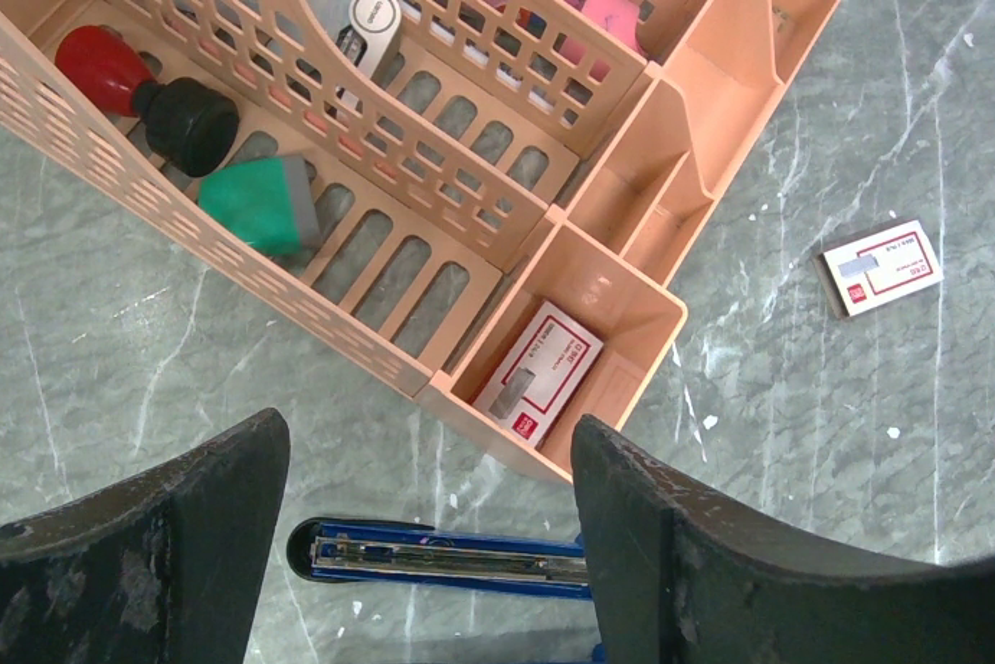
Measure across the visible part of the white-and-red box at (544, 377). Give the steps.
Actual size ≈ 3.8 cm
Edges: (508, 352), (570, 396)
Apparent size = √((570 − 508)² + (396 − 352)²) = 76 px
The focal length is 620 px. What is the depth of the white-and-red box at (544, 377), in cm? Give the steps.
Depth = focal length × actual size / apparent size = 620 × 3.8 / 76 = 31.0 cm
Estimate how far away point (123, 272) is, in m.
0.301
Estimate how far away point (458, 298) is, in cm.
32.0
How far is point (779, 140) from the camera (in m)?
0.367
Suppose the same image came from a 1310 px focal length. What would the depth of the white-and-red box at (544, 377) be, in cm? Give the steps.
Depth = focal length × actual size / apparent size = 1310 × 3.8 / 76 = 65.5 cm
